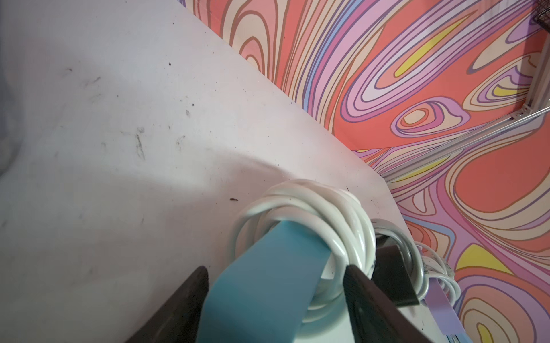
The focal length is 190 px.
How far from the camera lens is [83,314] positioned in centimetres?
7.3

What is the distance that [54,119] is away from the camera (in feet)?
0.30

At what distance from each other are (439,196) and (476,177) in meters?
0.11

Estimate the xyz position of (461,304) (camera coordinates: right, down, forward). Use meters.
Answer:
(0.556, 0.381, 0.574)

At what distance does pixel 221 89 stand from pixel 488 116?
83.1 centimetres

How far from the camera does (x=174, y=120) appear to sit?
145 millimetres

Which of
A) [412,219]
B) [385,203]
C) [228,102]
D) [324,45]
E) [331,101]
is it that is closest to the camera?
[228,102]

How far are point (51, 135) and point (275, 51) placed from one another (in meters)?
0.32

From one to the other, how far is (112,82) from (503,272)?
2.981 feet

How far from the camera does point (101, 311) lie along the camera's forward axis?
77 millimetres

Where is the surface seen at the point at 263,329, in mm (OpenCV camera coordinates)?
(-4, 49, 62)

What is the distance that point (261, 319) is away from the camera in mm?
63

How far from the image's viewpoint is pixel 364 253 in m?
0.11

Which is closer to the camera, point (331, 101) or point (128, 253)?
point (128, 253)

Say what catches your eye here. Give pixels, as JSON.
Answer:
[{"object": "blue strip", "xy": [268, 282]}]

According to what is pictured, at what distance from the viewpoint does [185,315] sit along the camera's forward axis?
7.5cm

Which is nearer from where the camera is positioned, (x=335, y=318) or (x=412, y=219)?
(x=335, y=318)

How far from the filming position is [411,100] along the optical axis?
1.644 feet
